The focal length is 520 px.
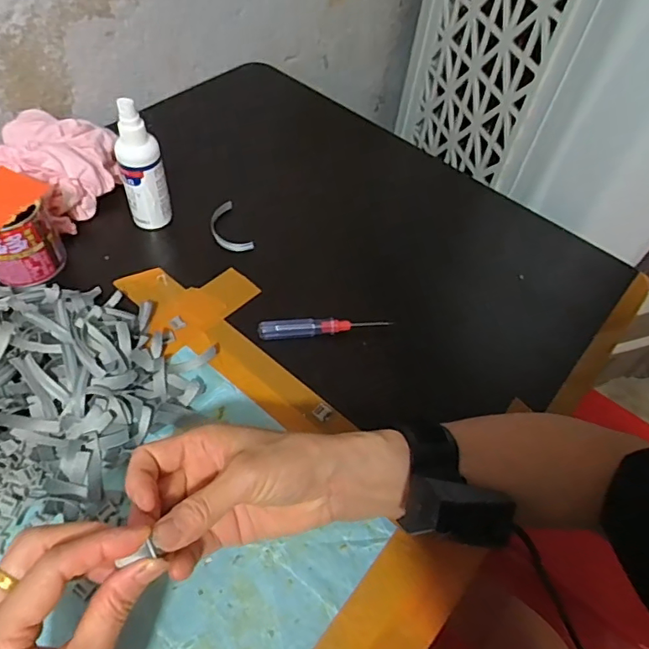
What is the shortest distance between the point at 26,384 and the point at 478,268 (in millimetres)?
479

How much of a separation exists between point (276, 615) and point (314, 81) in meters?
0.821

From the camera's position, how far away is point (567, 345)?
0.541m

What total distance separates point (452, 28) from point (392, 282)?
1.341 feet

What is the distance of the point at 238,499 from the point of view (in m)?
0.289

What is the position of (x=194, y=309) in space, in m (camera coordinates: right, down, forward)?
(-0.119, -0.014, 0.473)

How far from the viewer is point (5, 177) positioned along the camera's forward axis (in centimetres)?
45.1

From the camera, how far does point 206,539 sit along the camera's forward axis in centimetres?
31.1

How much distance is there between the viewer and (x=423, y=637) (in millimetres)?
335

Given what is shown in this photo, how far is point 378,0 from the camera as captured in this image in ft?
2.964

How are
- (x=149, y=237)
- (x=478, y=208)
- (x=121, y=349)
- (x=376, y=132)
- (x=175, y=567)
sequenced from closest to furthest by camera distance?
(x=175, y=567) < (x=121, y=349) < (x=149, y=237) < (x=478, y=208) < (x=376, y=132)

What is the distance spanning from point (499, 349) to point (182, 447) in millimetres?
429

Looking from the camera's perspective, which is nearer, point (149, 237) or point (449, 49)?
point (149, 237)

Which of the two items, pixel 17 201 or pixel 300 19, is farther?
pixel 300 19

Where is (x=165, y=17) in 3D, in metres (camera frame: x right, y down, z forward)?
(-0.186, -0.361, 0.607)

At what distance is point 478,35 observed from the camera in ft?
2.421

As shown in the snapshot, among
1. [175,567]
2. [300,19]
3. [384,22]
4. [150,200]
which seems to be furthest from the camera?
[384,22]

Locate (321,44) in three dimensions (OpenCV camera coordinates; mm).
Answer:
(-6, -461, 854)

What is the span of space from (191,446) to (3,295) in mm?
263

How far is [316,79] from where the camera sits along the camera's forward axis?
0.884m

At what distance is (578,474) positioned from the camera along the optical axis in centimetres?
33.2

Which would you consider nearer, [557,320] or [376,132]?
[557,320]

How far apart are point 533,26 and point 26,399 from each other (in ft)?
2.259
